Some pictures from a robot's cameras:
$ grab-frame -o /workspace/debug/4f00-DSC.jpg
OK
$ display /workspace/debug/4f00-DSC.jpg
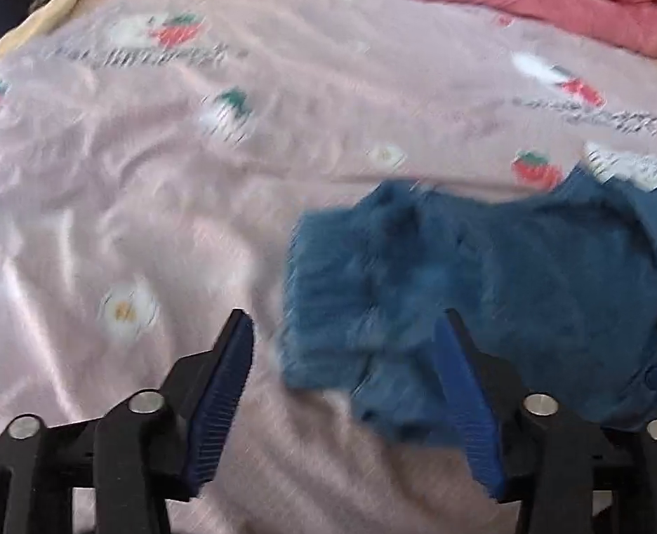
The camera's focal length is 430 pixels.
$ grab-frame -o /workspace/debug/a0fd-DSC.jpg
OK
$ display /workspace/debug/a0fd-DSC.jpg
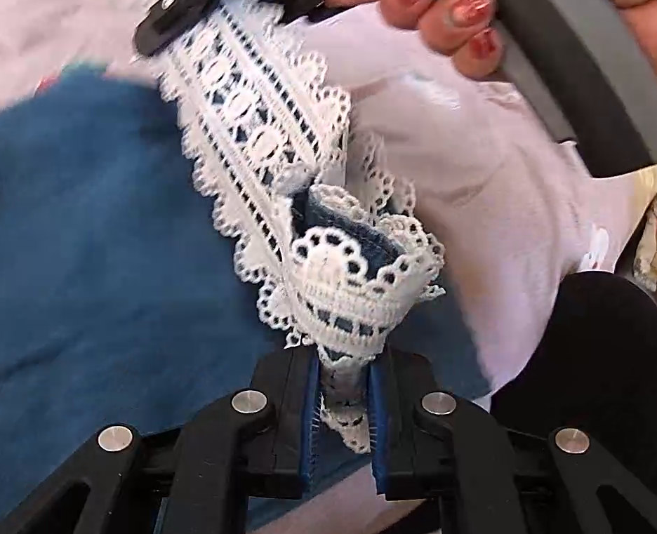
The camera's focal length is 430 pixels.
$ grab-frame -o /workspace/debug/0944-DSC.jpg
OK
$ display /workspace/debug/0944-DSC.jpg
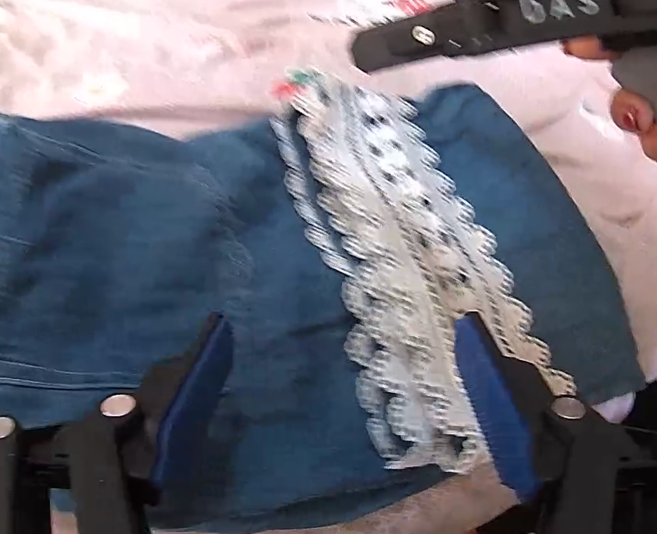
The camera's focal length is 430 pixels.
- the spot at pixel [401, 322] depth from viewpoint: 16 cm
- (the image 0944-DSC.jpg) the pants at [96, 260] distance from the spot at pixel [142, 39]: 25 cm
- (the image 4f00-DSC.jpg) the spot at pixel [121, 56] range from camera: 46 cm
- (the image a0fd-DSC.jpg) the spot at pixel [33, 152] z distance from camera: 16 cm
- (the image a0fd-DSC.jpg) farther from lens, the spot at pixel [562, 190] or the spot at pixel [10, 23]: the spot at pixel [562, 190]
